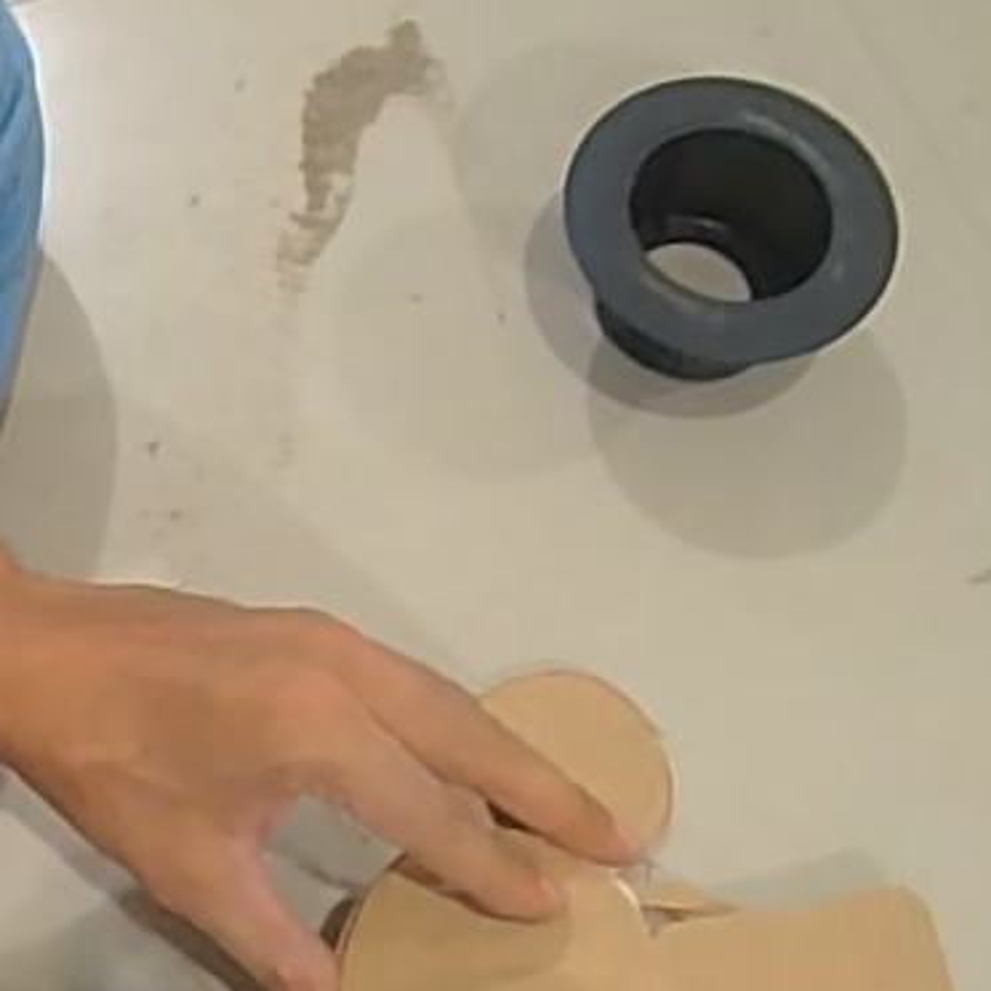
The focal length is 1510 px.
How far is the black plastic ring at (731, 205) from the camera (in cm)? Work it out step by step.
Edges: (564, 230), (899, 230)
Physical span ≈ 11.7 cm
Span in the image = 899 − 564 = 335 px
Distance from the camera = focal length × physical span ÷ span in the image = 1510 × 11.7 ÷ 335 = 52.7 cm
